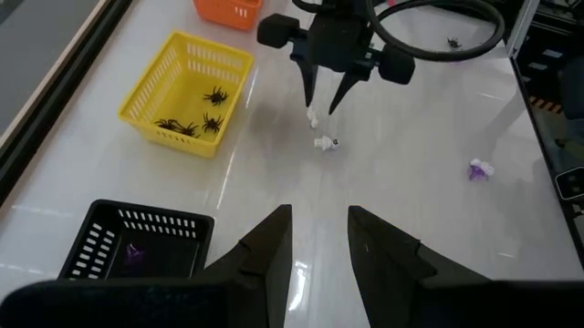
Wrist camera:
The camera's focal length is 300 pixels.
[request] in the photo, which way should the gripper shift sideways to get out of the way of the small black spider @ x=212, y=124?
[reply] Right.
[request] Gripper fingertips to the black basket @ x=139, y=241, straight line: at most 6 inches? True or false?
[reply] False.
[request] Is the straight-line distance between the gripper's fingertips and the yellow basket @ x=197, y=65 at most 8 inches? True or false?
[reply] False.
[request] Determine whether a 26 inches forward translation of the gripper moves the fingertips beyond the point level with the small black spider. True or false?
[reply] True.
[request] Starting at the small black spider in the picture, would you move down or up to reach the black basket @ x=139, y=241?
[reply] Down.
